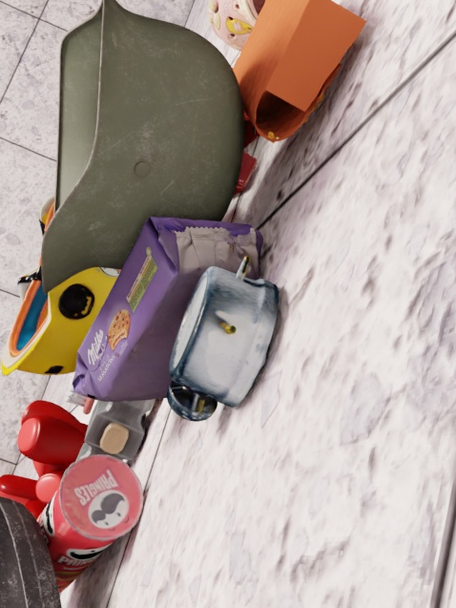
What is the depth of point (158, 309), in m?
0.669
